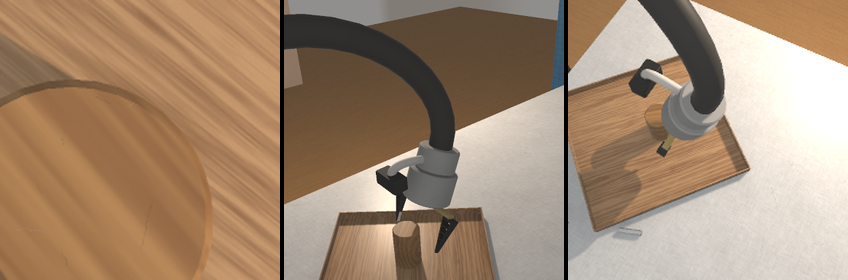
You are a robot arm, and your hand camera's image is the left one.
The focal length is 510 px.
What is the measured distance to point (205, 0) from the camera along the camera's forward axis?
0.152 meters

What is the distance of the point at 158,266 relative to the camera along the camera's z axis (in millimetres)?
83

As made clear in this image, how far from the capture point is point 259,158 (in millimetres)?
152

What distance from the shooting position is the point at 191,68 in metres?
0.152

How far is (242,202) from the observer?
5.97 inches
